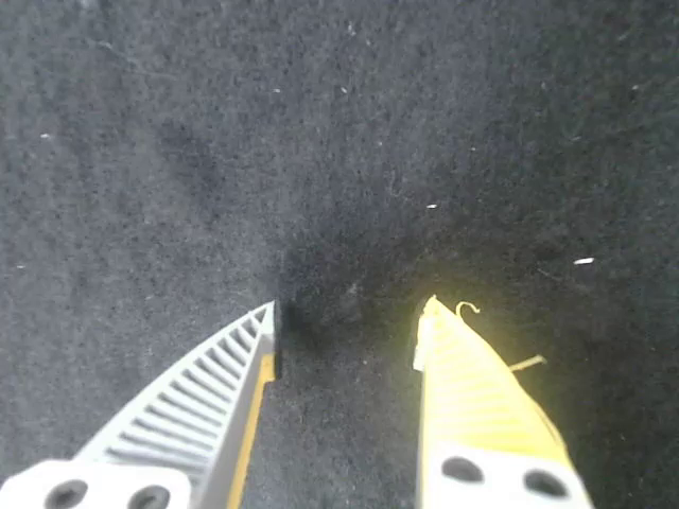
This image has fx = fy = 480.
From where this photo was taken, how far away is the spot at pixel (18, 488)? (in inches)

2.6 inches

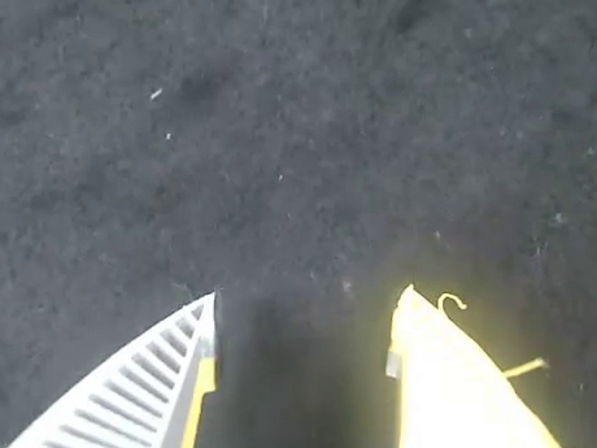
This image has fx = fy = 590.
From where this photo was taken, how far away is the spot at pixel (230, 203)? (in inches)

5.6 inches

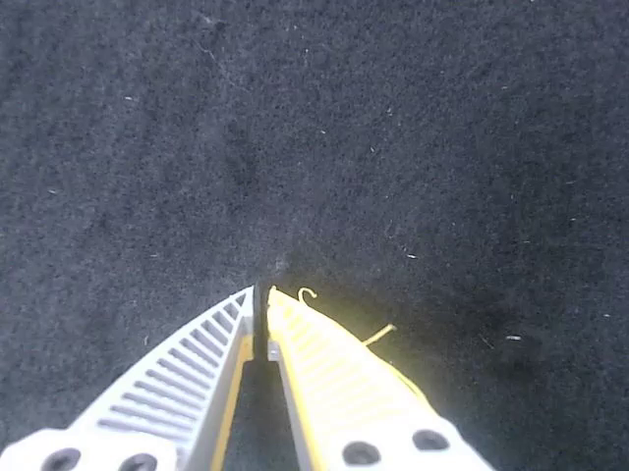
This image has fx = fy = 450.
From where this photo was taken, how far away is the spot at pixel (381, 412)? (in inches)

3.0 inches

